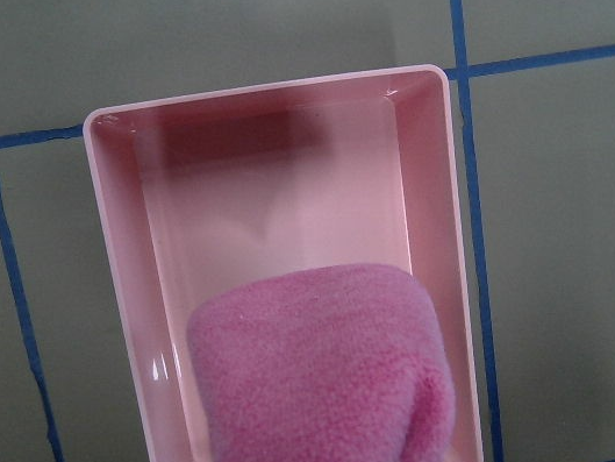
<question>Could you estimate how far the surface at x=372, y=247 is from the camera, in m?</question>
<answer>0.487 m</answer>
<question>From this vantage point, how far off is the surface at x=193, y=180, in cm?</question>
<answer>45.7 cm</answer>
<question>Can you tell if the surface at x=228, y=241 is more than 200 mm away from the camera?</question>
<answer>yep</answer>
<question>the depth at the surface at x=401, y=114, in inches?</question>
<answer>17.9 in</answer>
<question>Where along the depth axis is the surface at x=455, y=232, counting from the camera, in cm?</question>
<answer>38.7 cm</answer>
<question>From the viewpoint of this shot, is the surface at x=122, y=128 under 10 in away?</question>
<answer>nope</answer>
